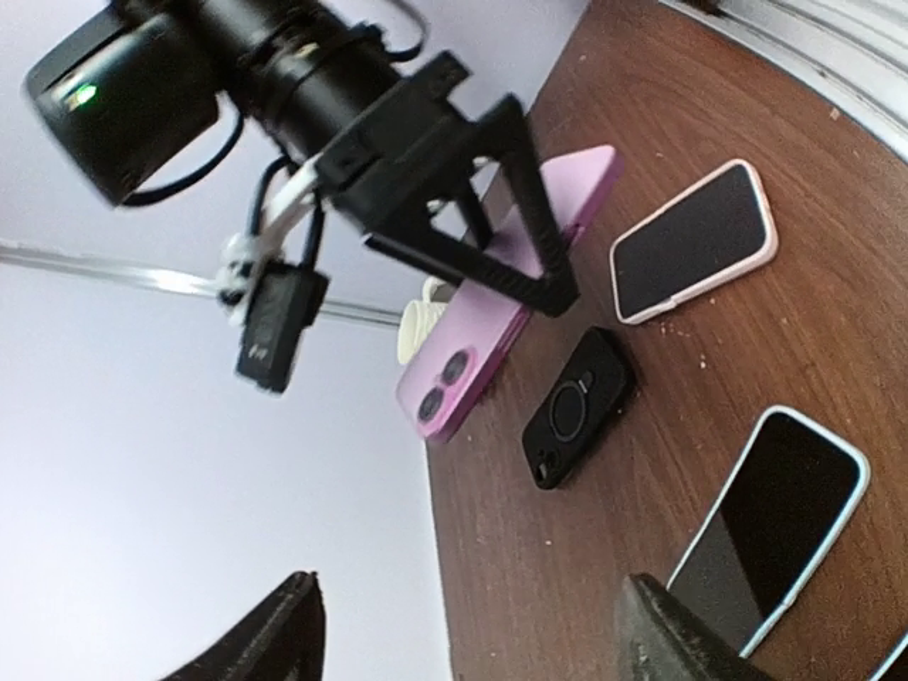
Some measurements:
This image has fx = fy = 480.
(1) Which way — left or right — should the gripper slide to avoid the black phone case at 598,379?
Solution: Left
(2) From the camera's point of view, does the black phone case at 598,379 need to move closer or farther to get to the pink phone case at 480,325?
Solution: Closer
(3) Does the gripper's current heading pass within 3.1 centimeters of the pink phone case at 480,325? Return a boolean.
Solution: True
